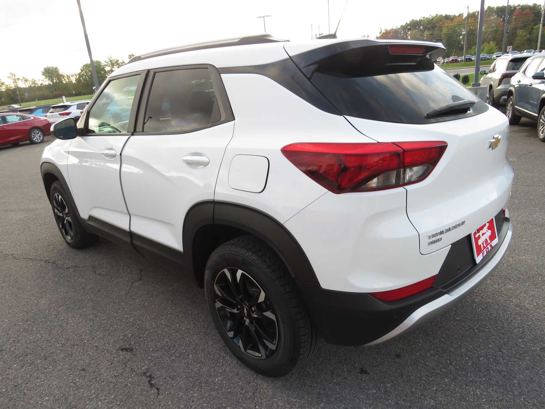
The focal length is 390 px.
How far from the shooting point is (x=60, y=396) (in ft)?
7.13

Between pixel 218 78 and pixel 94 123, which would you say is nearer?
pixel 218 78

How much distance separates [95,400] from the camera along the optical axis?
2.13 m

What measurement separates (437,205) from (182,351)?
5.77 ft

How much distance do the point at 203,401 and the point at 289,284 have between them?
2.69 ft

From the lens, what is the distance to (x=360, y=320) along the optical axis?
174 cm

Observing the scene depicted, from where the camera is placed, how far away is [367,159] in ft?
5.19

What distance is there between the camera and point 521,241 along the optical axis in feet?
11.5

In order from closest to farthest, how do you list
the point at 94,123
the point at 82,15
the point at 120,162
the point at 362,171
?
1. the point at 362,171
2. the point at 120,162
3. the point at 94,123
4. the point at 82,15

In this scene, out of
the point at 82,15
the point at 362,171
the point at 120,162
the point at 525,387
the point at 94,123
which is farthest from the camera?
the point at 82,15

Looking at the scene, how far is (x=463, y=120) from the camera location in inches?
75.1

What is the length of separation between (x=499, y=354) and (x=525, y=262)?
125 centimetres

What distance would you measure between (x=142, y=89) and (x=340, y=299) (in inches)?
76.3

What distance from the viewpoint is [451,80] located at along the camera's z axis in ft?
7.53

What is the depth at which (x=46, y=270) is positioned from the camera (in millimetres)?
3758

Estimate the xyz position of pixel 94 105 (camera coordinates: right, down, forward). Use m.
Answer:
(-1.49, -0.83, 3.27)

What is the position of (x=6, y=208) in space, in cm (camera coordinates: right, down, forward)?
(-417, 7, 614)

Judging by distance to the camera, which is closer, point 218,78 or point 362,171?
point 362,171

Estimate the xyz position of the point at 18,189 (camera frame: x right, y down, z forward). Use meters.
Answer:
(-4.91, -0.29, 7.57)

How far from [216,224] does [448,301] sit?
121 centimetres

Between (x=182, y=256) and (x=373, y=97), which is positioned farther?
(x=182, y=256)

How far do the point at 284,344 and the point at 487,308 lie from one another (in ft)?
5.00

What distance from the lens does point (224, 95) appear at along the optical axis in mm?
2084
